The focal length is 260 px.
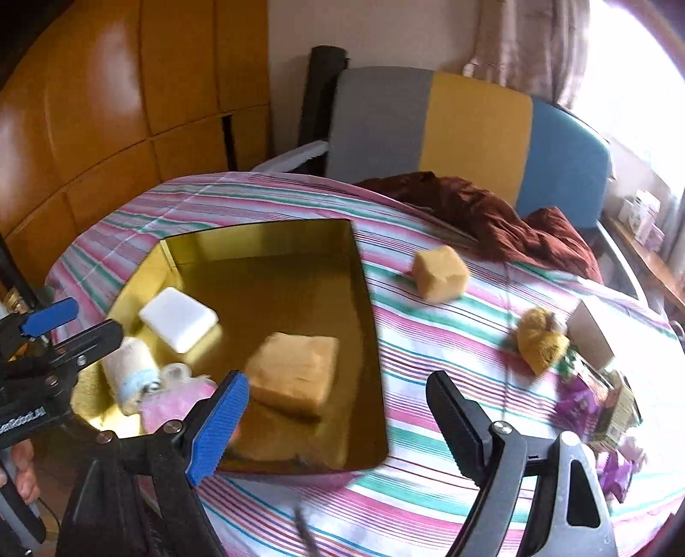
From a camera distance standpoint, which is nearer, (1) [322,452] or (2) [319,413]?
(1) [322,452]

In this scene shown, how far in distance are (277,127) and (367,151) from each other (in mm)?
720

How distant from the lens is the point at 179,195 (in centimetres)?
56.6

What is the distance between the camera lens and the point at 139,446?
5.7cm

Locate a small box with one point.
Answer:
[593, 339]

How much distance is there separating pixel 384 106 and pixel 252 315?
3.039 ft

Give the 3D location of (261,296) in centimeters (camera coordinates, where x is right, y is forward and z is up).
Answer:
(-8.7, 29.7, 0.3)

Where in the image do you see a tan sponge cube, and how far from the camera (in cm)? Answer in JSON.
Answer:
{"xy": [439, 274], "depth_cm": 27.3}

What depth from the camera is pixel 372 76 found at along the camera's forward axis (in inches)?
28.94

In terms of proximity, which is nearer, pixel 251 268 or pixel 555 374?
pixel 555 374

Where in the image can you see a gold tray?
(368, 343)

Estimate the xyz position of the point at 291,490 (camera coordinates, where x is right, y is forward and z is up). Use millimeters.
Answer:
(-33, 153, -139)

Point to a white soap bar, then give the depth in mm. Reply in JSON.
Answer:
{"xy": [179, 319], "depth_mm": 246}

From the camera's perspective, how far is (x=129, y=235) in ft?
1.437

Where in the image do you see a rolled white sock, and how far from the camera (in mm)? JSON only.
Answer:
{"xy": [129, 377], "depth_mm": 170}

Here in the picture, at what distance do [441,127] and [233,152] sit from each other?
0.938m

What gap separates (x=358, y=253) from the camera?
0.883 ft

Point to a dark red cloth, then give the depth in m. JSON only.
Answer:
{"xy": [492, 219], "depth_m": 0.335}

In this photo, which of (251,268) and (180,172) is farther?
(180,172)

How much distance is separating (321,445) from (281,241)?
0.253m

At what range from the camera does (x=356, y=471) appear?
127mm

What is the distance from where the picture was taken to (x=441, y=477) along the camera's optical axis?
6.17 inches

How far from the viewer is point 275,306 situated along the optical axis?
0.935 ft
